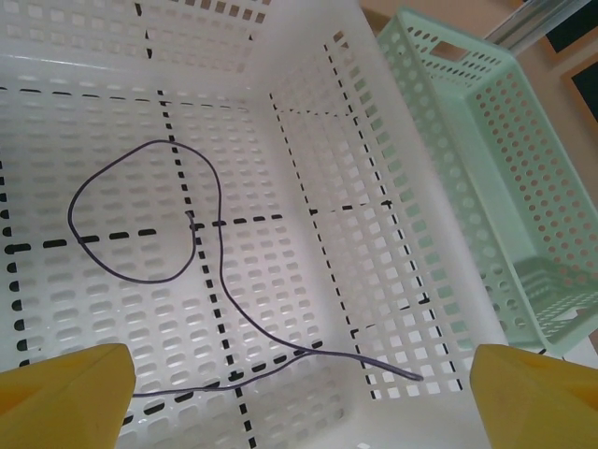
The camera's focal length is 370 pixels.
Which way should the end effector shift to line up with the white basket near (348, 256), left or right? right
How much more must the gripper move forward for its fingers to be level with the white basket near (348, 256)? 0.169 m
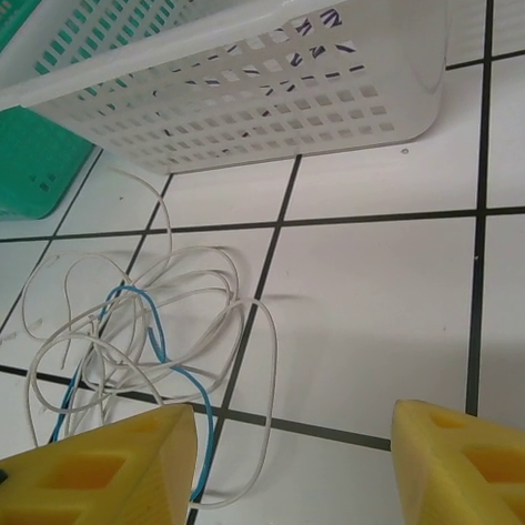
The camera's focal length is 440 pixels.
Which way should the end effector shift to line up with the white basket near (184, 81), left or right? left
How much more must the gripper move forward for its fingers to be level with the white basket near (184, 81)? 0.139 m
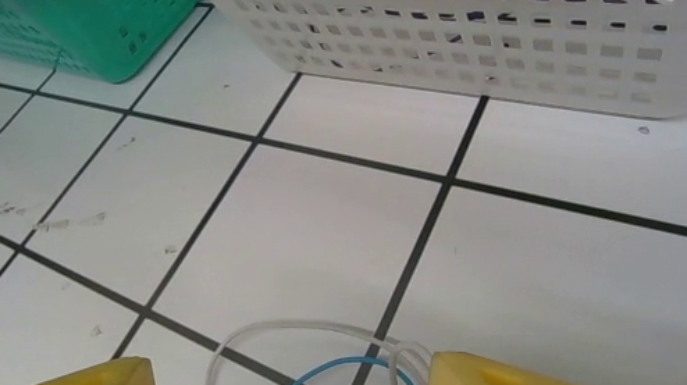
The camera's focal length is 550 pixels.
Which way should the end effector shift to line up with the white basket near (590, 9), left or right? right
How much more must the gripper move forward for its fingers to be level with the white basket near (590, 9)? 0.099 m
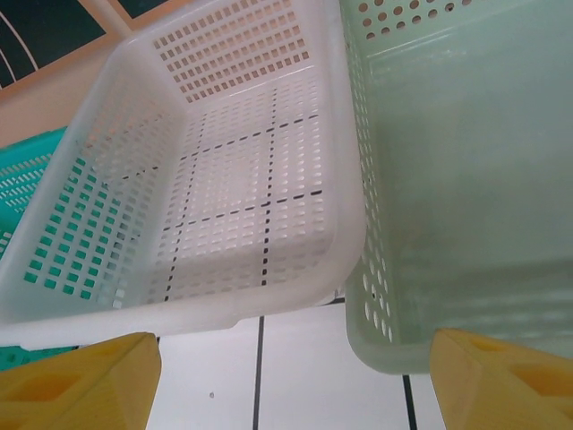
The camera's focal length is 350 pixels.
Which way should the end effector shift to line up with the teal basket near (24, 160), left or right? left
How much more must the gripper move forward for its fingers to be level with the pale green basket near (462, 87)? 0.250 m
